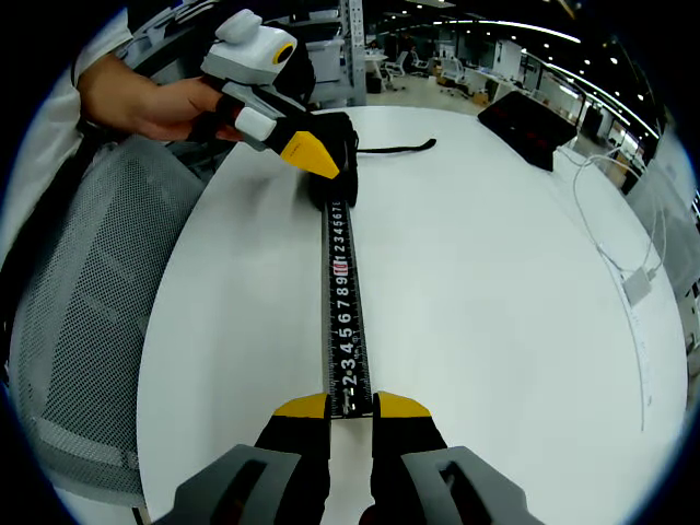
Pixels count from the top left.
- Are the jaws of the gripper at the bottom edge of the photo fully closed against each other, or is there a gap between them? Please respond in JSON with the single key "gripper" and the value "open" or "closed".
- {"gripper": "open"}
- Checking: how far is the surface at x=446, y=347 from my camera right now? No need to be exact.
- Estimated at 15 centimeters.
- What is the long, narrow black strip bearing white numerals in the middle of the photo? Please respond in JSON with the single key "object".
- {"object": "tape measure"}
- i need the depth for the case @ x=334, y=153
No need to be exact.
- Approximately 18 centimeters.
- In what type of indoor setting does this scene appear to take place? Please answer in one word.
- Office
